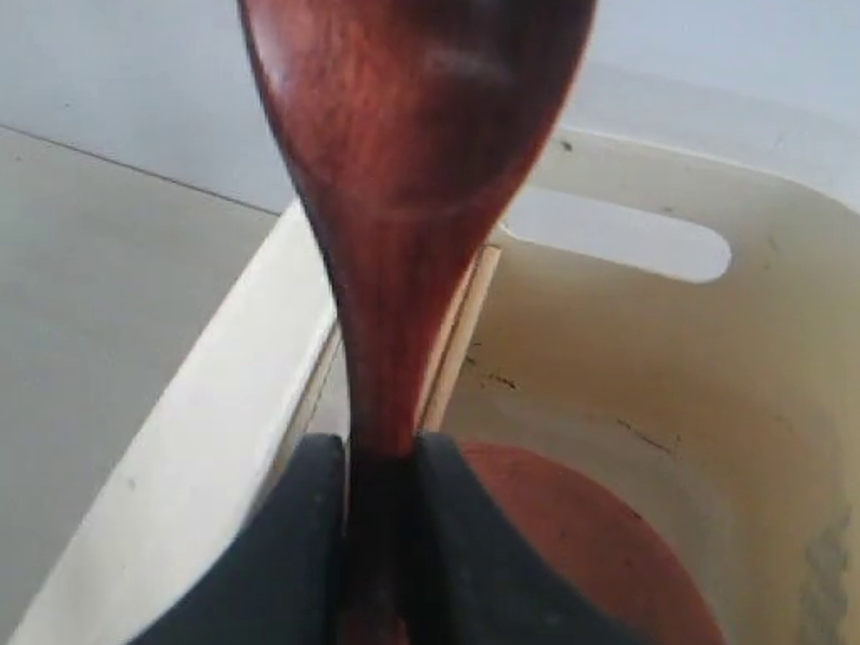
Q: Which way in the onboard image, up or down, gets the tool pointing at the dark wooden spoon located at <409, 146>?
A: Up
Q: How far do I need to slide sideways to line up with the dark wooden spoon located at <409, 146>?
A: Right 0.003 m
